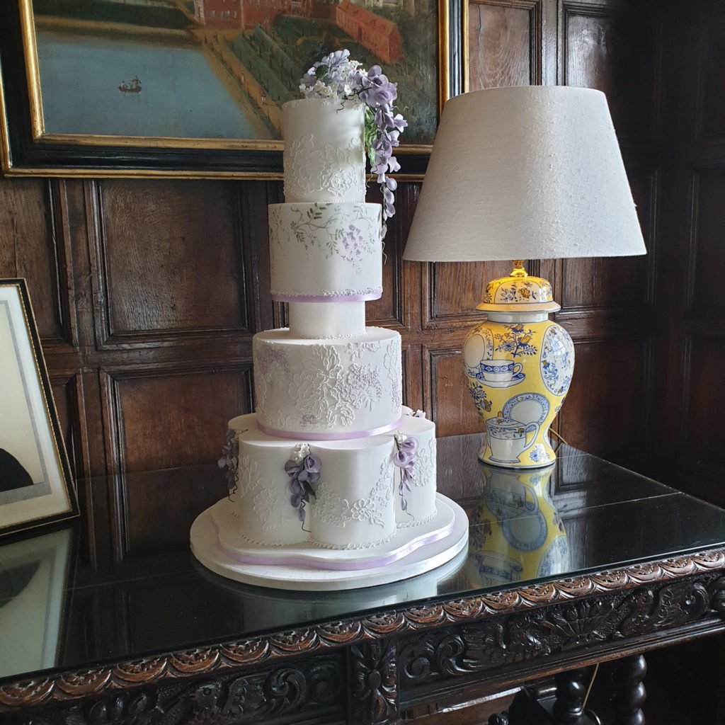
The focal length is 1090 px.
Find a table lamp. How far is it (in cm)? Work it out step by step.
Pixel: (522, 216)
Endpoints: (513, 465), (531, 88)
Span in the image = √((531 - 513)² + (465 - 88)²) = 377 px
Physical span ≈ 61.1 cm
Depth = focal length × physical span / span in the image = 1090 × 61.1 / 377 = 176.7 cm
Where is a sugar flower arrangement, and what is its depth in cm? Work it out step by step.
Pixel: (376, 111)
Endpoints: (333, 53), (394, 212)
Span in the image = √((394 - 333)² + (212 - 53)²) = 170 px
Physical span ≈ 24.7 cm
Depth = focal length × physical span / span in the image = 1090 × 24.7 / 170 = 158.4 cm
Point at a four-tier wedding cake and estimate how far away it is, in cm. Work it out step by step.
Pixel: (330, 386)
Endpoints: (326, 578), (355, 64)
Span in the image = √((355 - 326)² + (578 - 64)²) = 515 px
Physical span ≈ 73.6 cm
Depth = focal length × physical span / span in the image = 1090 × 73.6 / 515 = 155.8 cm
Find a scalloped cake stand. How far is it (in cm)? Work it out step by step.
Pixel: (328, 561)
Endpoints: (195, 554), (464, 546)
Span in the image = √((464 - 195)² + (554 - 546)²) = 269 px
Physical span ≈ 37.5 cm
Depth = focal length × physical span / span in the image = 1090 × 37.5 / 269 = 152.0 cm
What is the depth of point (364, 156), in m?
1.59
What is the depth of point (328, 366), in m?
1.53
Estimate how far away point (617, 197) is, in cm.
175.7
